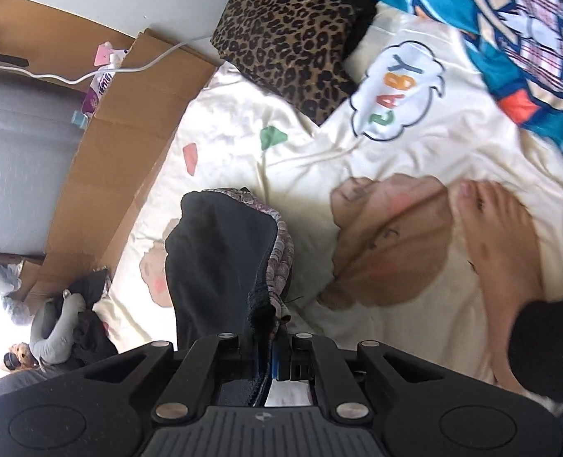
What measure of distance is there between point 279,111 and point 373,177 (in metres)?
0.210

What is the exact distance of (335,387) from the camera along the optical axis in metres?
0.063

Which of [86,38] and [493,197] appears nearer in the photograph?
[493,197]

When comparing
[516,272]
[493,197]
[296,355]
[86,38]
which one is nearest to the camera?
[296,355]

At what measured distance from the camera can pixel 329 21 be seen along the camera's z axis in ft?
1.296

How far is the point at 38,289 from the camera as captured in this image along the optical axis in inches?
31.64

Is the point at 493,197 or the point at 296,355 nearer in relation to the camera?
the point at 296,355

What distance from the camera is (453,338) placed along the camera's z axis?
12.20 inches

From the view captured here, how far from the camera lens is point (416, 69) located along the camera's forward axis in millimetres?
370

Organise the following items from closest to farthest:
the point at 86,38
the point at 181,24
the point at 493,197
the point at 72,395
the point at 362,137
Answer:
the point at 72,395
the point at 493,197
the point at 362,137
the point at 181,24
the point at 86,38

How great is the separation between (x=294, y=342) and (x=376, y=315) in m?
0.306

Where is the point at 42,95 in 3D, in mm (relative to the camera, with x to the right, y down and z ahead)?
(-725, -433, 670)

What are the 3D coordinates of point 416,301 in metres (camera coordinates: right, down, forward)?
(0.166, 0.086, 0.345)

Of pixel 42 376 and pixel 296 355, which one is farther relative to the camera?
pixel 42 376

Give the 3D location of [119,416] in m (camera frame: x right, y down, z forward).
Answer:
(-0.032, 0.037, 0.046)

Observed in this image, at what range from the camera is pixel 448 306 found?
0.321m

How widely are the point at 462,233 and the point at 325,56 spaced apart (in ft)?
1.023

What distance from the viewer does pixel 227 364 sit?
8.9 centimetres

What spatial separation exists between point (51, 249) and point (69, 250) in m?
0.066

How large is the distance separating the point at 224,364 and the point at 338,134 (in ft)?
1.334

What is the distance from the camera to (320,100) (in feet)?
1.435

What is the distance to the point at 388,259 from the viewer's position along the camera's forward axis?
368 millimetres

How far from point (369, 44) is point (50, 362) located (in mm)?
1146
